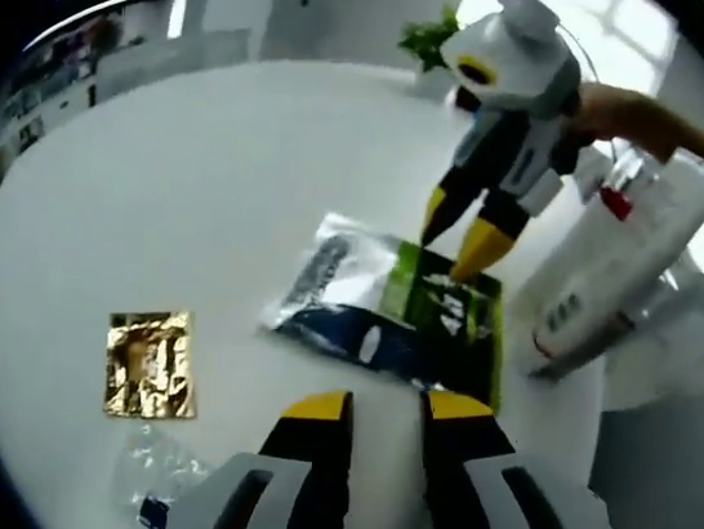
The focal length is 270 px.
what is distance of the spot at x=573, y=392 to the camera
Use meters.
0.151

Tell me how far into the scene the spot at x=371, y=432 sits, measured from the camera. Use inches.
4.8

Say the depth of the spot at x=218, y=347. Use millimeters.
135

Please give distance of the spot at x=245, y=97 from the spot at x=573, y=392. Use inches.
25.2

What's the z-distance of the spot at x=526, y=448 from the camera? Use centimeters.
12.0

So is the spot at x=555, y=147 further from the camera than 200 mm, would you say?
no

